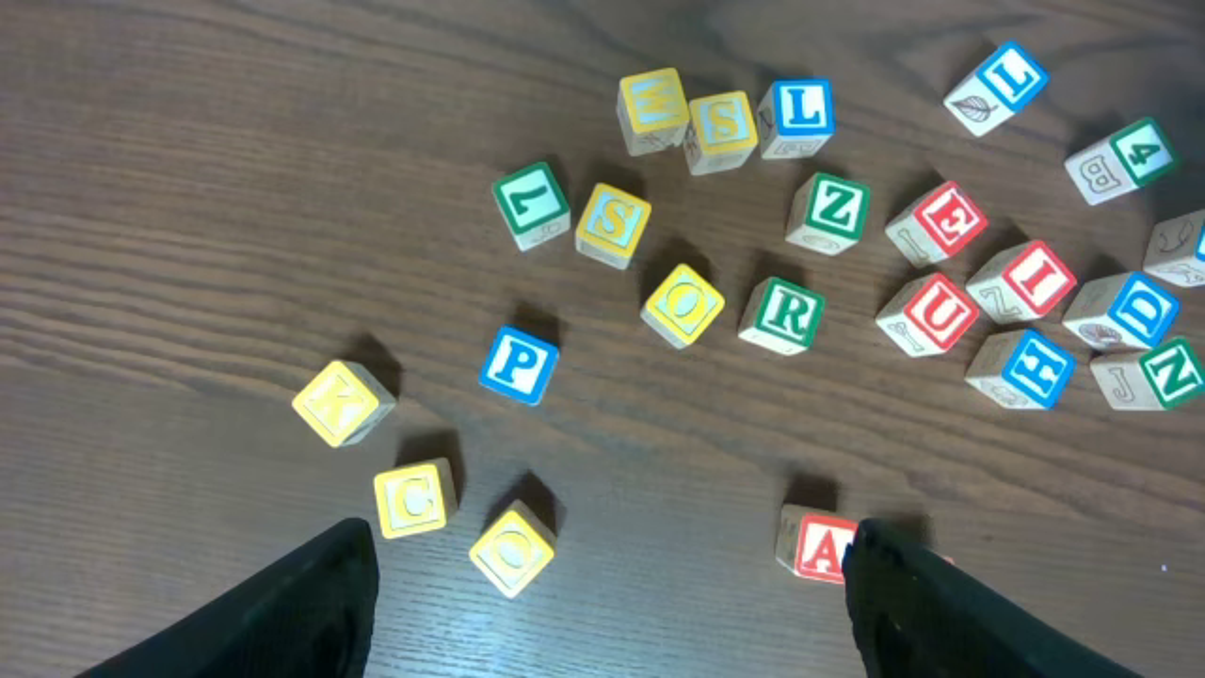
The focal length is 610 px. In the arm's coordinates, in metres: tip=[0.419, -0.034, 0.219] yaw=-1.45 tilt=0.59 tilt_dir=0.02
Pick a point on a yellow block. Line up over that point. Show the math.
Yellow block: pixel (417, 490)
Where the gripper would land: (573, 462)
Offset right in the picture ≈ -0.073 m
Offset up in the picture ≈ -0.012 m
Picture right, in the arm's axes = (cos(yaw), sin(yaw)) = (cos(-1.45), sin(-1.45)) = (0.121, -0.993)
Picture up, in the arm's axes = (-sin(yaw), cos(yaw)) = (0.993, 0.121)
Move = offset right × picture right + offset up × picture up = -0.073 × (0.121, -0.993) + (-0.012) × (0.993, 0.121) = (-0.021, 0.071) m
Goal = tip + move = (0.419, -0.034) + (-0.021, 0.071) = (0.398, 0.037) m
Distance to move = √((-0.021)² + 0.071²) = 0.074 m
Already lined up (within 0.02 m)? 0.074 ≥ 0.02, so no
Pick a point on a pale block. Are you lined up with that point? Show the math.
Pale block: pixel (1023, 281)
Where the gripper would land: (573, 462)
Offset right in the picture ≈ 0.226 m
Offset up in the picture ≈ 0.092 m
Picture right, in the arm's axes = (cos(yaw), sin(yaw)) = (cos(-1.45), sin(-1.45)) = (0.121, -0.993)
Picture up, in the arm's axes = (-sin(yaw), cos(yaw)) = (0.993, 0.121)
Move = offset right × picture right + offset up × picture up = 0.226 × (0.121, -0.993) + 0.092 × (0.993, 0.121) = (0.119, -0.213) m
Goal = tip + move = (0.419, -0.034) + (0.119, -0.213) = (0.538, -0.247) m
Distance to move = √(0.119² + (-0.213)²) = 0.244 m
Lined up (within 0.02 m)? 0.244 ≥ 0.02, so no
